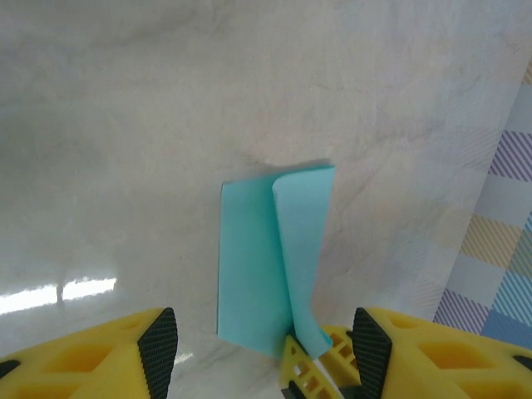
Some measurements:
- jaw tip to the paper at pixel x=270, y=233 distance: 11.7 centimeters
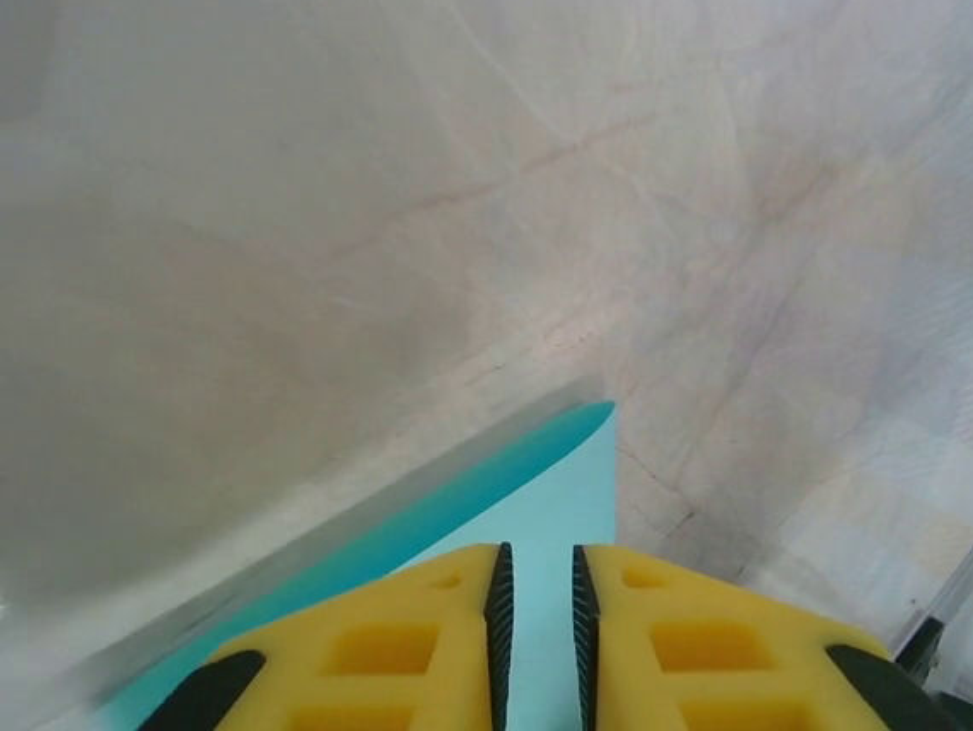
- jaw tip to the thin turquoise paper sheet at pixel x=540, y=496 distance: 4.0 centimeters
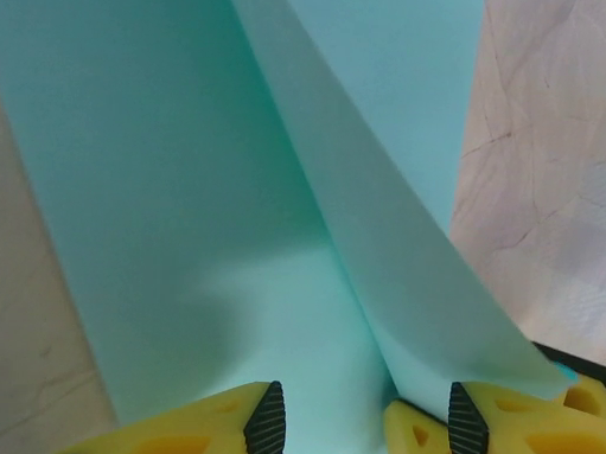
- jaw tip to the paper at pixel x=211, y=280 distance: 3.9 centimeters
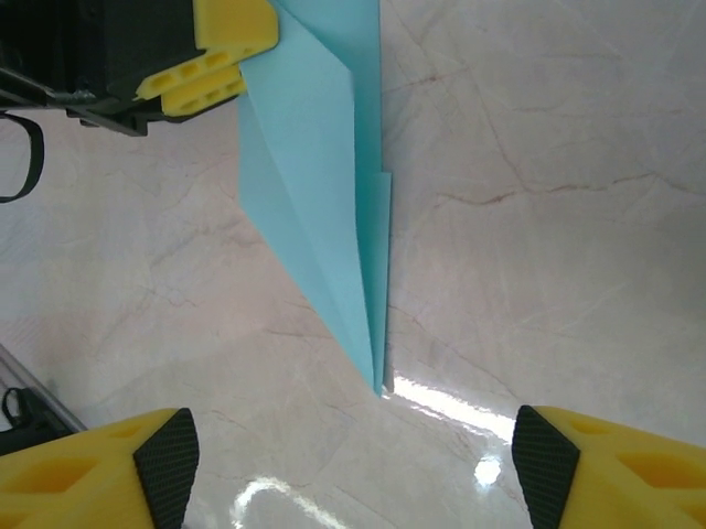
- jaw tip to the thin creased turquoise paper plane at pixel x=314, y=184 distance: 10.9 centimeters
